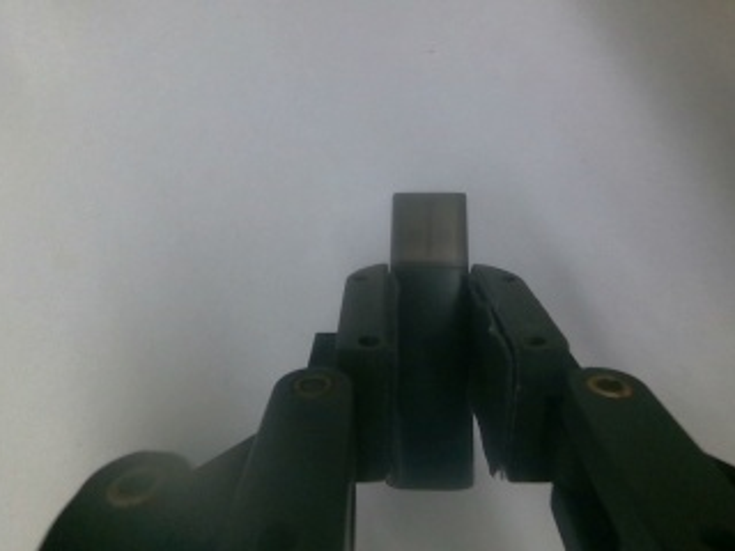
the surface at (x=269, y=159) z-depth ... 173 millimeters.
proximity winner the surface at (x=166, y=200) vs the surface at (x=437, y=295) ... The surface at (x=437, y=295).
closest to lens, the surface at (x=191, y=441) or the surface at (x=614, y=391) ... The surface at (x=614, y=391).
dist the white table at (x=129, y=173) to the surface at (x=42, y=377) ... 72 millimeters.
